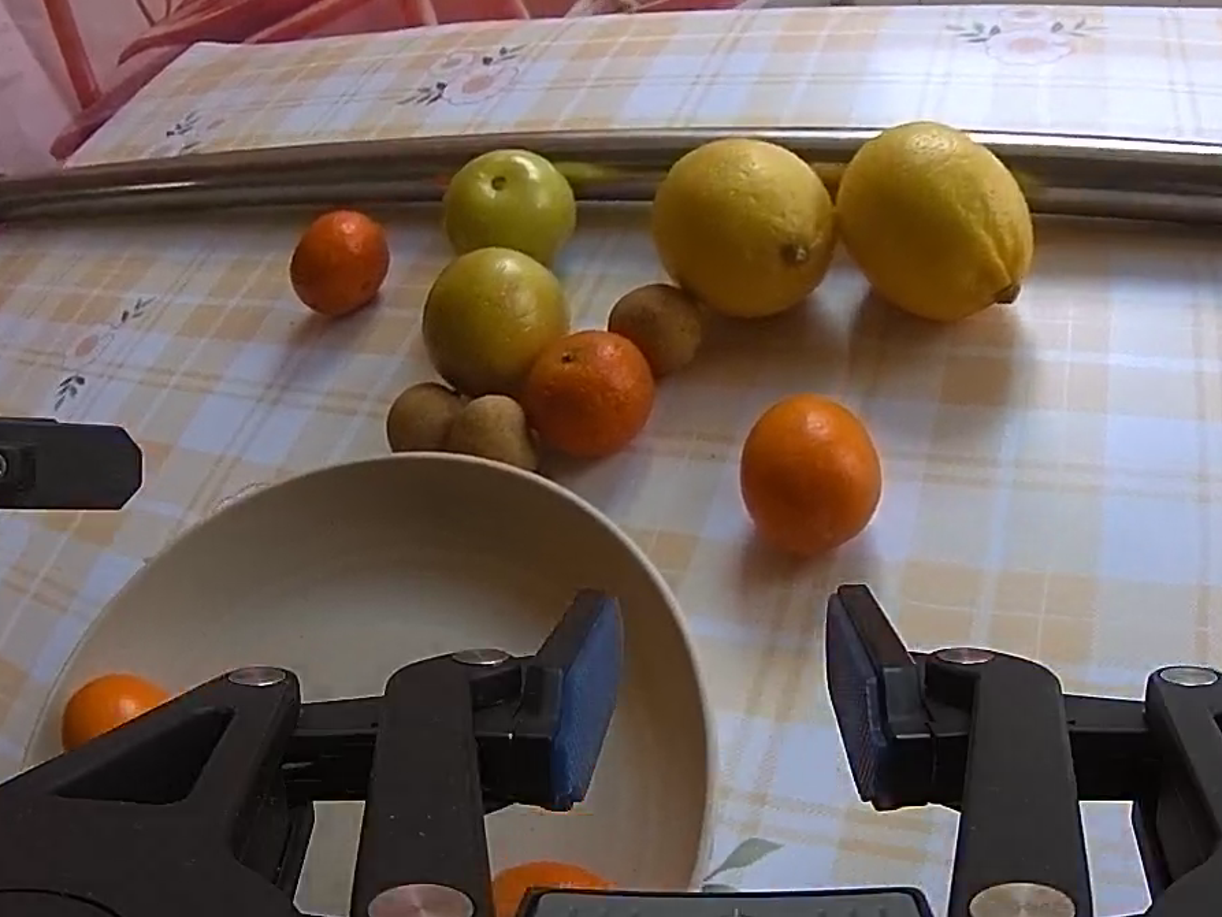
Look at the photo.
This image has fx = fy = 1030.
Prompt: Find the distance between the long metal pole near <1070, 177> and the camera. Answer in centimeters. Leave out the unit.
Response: 32.4

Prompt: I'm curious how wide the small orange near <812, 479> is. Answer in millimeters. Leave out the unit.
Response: 35

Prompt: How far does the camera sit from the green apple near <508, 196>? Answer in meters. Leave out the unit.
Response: 0.347

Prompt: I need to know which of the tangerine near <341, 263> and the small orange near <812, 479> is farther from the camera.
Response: tangerine

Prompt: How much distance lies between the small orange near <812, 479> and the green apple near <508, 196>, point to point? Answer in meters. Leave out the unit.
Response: 0.162

